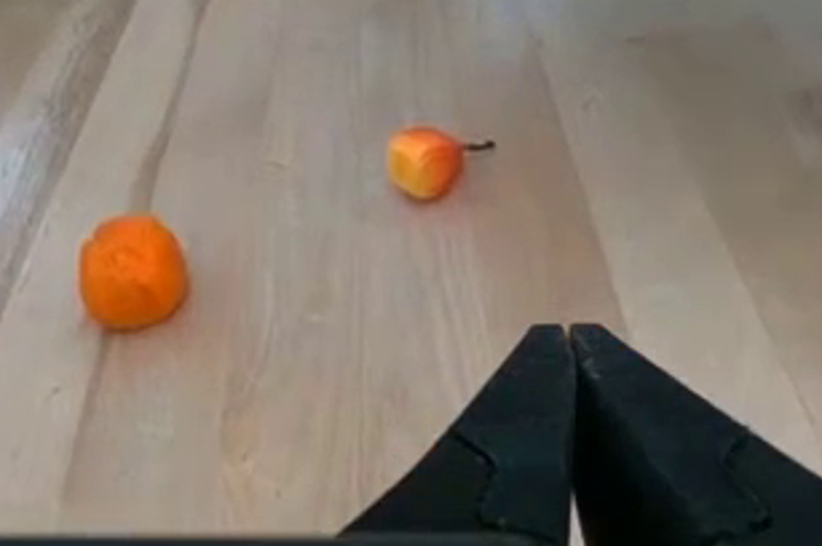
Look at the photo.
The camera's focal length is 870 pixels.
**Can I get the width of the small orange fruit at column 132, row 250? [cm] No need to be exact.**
Approximately 4 centimetres.

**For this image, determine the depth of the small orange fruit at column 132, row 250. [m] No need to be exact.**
I'd say 0.31 metres.

